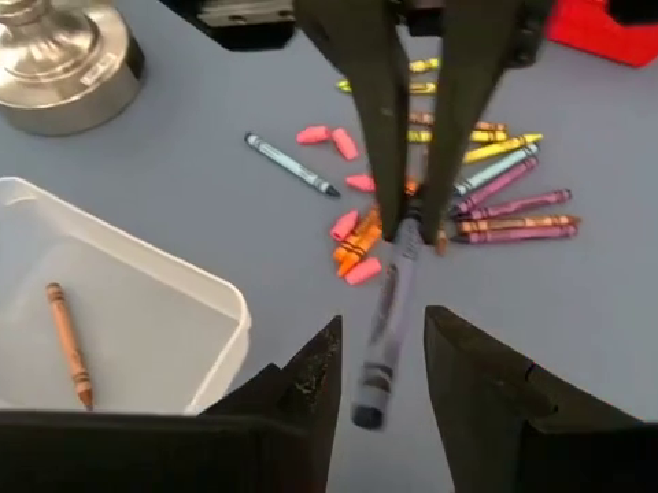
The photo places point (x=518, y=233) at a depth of 319 mm.
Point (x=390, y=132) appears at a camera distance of 140 mm.
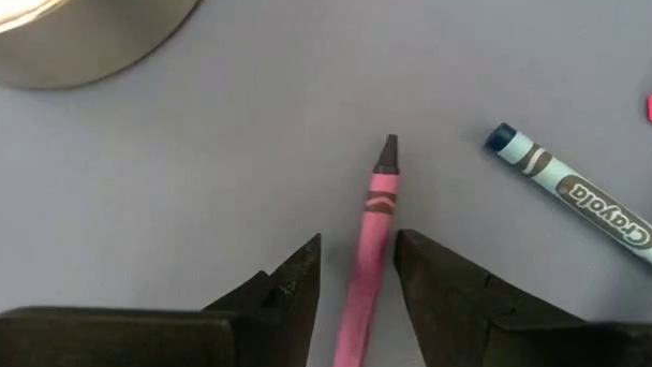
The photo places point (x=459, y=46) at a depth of 96 mm.
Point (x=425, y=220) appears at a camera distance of 94 mm.
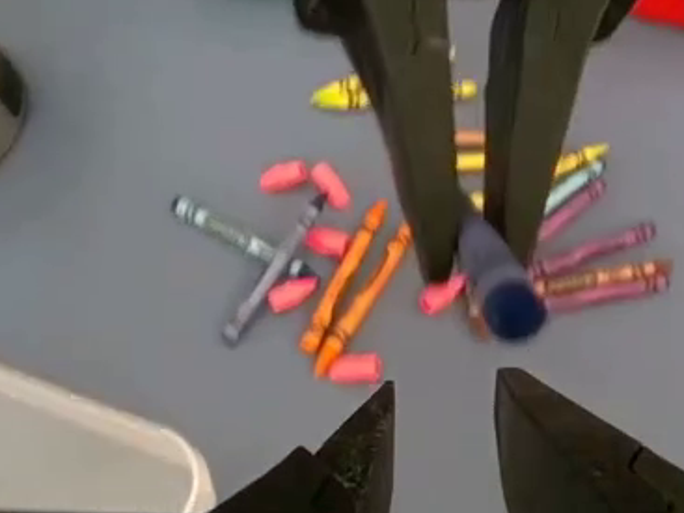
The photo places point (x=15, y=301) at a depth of 318 mm.
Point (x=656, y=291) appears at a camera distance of 304 mm.
